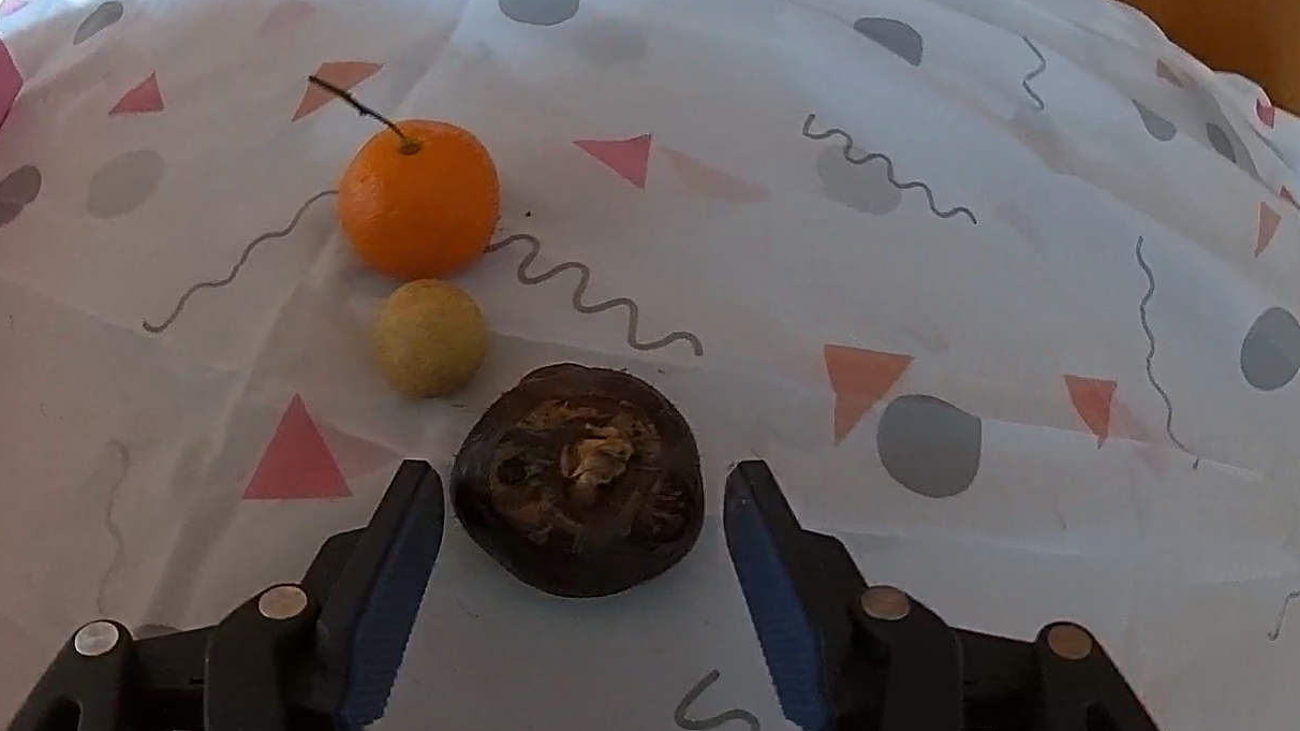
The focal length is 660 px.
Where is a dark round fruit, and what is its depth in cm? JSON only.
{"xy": [575, 477], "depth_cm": 11.3}
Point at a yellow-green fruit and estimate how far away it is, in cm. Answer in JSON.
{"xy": [432, 336], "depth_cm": 13.5}
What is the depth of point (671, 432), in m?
0.12
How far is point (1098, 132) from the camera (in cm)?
20.1
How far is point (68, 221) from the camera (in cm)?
16.6
